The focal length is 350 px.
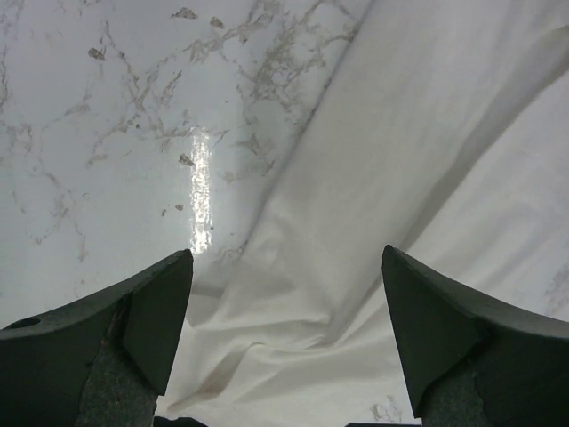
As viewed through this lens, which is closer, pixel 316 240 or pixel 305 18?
pixel 305 18

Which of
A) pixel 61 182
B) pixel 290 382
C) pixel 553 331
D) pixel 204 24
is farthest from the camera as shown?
pixel 290 382

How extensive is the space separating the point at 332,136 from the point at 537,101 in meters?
0.145

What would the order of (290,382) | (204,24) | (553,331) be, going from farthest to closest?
(290,382) → (204,24) → (553,331)

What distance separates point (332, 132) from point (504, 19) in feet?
0.436

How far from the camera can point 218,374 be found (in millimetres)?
284

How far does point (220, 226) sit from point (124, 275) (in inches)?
3.25

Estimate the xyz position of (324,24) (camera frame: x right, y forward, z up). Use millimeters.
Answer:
(22, 222, 122)

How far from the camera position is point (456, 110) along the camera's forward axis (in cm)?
23.9

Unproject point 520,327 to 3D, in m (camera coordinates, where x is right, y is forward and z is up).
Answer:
(0.046, 0.069, -0.023)

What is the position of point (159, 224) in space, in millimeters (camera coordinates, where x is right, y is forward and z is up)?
(-93, 250, -7)

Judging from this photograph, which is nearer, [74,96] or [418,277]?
[418,277]

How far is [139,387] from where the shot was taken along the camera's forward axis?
9.7cm

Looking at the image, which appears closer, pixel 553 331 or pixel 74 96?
pixel 553 331

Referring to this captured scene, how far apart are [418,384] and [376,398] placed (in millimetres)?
219

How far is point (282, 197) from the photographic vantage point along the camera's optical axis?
0.250m

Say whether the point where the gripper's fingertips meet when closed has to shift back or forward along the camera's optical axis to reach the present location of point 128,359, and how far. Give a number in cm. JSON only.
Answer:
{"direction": "back", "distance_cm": 5.9}

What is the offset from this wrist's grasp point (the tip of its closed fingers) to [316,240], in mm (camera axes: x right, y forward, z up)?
(21, 109, -1)

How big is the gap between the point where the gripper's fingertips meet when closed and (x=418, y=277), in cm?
5.9

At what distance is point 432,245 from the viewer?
263mm

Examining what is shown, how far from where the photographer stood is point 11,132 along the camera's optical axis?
0.752 feet

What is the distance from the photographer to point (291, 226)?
0.255 meters

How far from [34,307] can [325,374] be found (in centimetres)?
23.4

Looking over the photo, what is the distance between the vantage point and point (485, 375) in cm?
7.1

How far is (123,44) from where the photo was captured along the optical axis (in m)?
0.220

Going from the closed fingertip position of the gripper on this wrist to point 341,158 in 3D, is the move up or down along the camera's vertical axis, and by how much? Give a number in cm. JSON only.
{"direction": "up", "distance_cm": 5.8}

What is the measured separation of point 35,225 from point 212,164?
0.135 meters
